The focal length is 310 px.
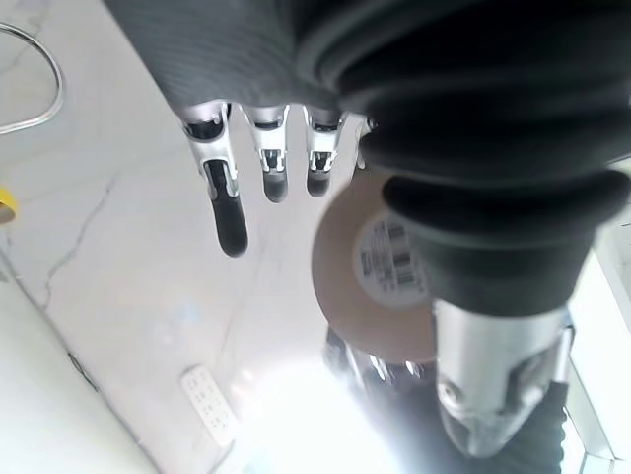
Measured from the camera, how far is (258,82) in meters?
0.078

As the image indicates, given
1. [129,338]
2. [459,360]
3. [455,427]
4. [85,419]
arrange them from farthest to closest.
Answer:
[129,338] → [85,419] → [455,427] → [459,360]

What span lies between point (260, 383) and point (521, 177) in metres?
0.920

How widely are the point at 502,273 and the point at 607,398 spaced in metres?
2.072

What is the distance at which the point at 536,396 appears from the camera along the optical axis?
0.097 meters

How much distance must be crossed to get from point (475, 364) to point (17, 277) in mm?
894

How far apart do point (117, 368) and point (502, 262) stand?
866 mm

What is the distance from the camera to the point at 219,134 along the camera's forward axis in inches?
4.28

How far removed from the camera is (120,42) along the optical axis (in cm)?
83.3

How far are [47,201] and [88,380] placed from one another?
0.413 metres

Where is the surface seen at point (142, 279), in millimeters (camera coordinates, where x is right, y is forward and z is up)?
(-448, 767, -59)

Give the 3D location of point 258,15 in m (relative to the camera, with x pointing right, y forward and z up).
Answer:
(-0.012, 0.057, 0.045)

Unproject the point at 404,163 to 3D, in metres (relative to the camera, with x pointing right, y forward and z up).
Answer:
(0.017, 0.062, 0.019)

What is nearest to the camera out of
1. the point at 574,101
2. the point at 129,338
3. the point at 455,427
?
the point at 574,101

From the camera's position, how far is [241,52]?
68mm

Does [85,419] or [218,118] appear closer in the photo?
[218,118]

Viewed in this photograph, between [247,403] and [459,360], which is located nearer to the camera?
[459,360]

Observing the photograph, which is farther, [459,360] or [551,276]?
[459,360]

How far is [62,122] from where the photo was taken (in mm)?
734

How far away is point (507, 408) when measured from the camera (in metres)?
0.097

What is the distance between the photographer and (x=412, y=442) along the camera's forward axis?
0.741ft

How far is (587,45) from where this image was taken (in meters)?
0.041

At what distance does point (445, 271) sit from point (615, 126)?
0.039 metres
